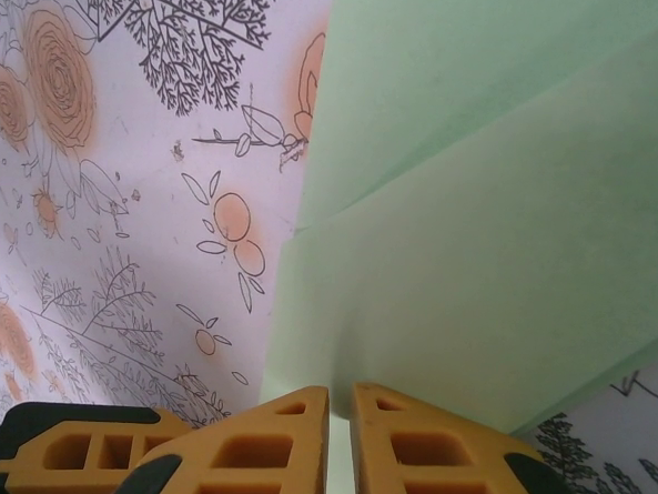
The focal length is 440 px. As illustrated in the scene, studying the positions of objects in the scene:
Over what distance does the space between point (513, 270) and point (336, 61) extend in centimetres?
4.4

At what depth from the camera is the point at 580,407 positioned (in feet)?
0.21

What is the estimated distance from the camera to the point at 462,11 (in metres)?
0.06

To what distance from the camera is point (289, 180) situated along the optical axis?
87mm

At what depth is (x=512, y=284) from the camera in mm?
65

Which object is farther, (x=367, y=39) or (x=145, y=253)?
(x=145, y=253)

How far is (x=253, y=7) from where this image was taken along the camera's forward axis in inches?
3.15

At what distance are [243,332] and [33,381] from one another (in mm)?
200

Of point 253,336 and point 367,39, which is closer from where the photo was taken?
point 367,39

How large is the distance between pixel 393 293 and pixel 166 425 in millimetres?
93

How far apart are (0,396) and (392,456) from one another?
13.60 inches

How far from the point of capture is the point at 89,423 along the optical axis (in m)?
0.12

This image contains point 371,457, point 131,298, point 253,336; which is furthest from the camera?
point 131,298

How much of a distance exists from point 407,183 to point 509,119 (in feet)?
0.06

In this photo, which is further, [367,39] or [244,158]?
[244,158]

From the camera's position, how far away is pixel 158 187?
11.5 cm

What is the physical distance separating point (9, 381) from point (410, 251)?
0.31 metres

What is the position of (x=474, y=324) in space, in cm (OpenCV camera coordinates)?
(2.3, 1.3, 7.0)

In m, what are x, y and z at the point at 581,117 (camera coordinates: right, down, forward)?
(0.032, -0.016, 0.054)

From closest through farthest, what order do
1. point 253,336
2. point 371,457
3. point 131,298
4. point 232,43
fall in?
1. point 371,457
2. point 232,43
3. point 253,336
4. point 131,298

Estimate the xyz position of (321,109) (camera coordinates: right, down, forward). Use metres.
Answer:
(-0.001, -0.024, 0.078)

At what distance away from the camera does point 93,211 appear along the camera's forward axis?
0.14 m

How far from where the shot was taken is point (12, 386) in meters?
0.28
